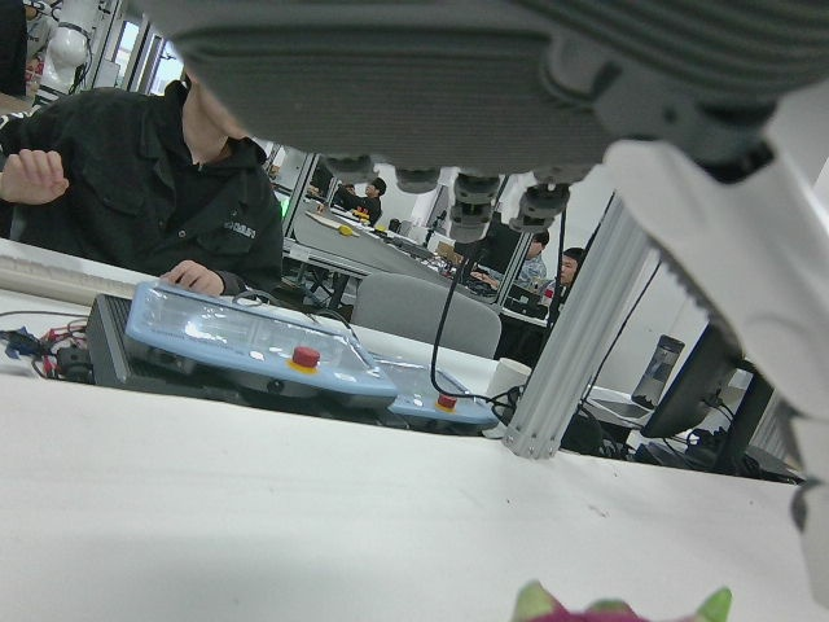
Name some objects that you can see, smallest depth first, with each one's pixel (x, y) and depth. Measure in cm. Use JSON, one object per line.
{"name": "black computer monitor", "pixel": [709, 368], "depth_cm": 102.2}
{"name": "gray chair", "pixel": [402, 305], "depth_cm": 151.5}

